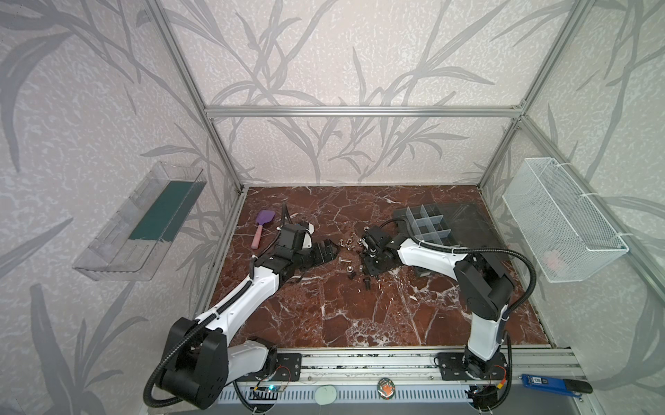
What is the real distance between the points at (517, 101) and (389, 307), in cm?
89.7
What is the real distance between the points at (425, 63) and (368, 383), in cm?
102.3
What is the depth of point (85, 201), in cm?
55.7
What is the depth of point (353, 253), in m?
1.00
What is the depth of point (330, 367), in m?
0.77
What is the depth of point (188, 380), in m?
0.41
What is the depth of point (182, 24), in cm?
76.4
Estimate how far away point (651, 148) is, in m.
0.58
